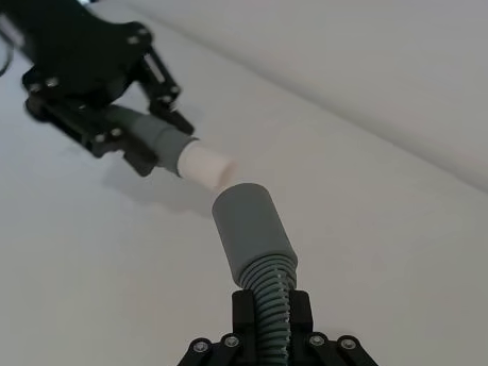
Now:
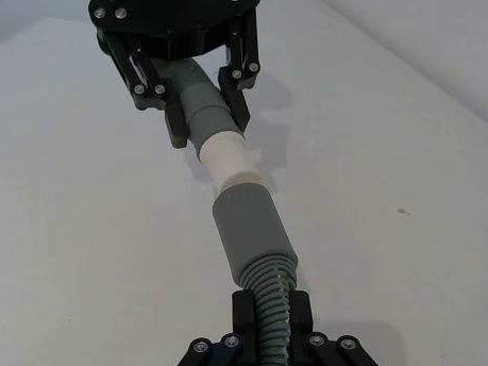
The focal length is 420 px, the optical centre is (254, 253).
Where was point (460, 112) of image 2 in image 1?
[316, 115]
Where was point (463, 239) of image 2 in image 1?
[331, 232]
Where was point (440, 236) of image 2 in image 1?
[310, 233]
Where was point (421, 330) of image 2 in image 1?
hidden
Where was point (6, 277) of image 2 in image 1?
out of view
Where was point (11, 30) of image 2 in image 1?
out of view
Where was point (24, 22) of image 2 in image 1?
out of view
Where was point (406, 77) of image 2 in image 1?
[262, 90]
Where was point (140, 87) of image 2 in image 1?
moved
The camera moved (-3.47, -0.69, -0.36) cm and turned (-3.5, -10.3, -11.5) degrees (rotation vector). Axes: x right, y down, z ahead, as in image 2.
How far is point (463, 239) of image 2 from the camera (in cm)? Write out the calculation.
Match in image 1: (331, 232)
Lens distortion: small
Without the rotation = (331, 232) rotated by (3.5, 10.3, 11.5) degrees = (418, 229)
Disparity in x = 418 − 463 = -45 px
Pixels from centre = 418 − 254 = 164 px
Depth = (focal length × move right − pixels from centre × move ahead) ÷ disparity = (420 × (-3.47) − 164 × (-0.36)) ÷ (-45) = (-1457.4 − (-59.04)) ÷ (-45) = -1398.36 ÷ (-45) = 31.1 cm
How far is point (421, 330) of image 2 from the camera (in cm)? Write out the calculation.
Match in image 1: hidden, so can't triangulate
Depth ≈ 25.1 cm
